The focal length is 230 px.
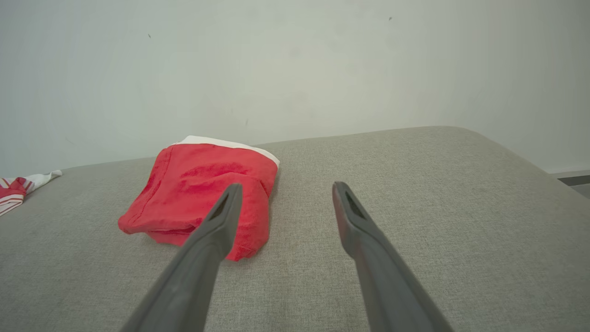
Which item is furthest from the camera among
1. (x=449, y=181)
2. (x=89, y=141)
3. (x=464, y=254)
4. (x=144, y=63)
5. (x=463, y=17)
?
(x=89, y=141)

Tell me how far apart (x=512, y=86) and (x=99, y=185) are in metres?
0.962

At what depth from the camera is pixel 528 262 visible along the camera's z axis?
18.0 centimetres

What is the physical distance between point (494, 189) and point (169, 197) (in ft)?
1.263

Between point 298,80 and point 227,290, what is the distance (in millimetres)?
519

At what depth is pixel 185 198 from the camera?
25.0cm

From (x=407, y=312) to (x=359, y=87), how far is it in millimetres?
603

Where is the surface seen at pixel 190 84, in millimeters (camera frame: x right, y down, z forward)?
(-273, -259, 580)

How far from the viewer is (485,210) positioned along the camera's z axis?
0.233 metres

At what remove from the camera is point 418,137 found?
1.336 feet

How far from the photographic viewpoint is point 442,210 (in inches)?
9.42

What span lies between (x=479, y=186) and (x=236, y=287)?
0.299 m

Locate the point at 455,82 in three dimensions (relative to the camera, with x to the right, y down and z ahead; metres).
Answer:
(0.410, -0.257, 0.556)

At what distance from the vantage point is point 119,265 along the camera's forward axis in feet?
0.761

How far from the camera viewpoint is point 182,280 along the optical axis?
0.064 m

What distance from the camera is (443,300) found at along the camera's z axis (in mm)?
168

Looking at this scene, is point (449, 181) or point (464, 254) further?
point (449, 181)

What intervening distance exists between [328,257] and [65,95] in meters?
0.846

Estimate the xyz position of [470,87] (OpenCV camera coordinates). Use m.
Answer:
(0.454, -0.247, 0.561)

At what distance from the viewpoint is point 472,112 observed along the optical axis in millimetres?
593

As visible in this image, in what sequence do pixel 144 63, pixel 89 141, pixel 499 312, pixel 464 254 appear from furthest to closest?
pixel 89 141 > pixel 144 63 > pixel 464 254 > pixel 499 312

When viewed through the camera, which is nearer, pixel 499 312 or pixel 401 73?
pixel 499 312
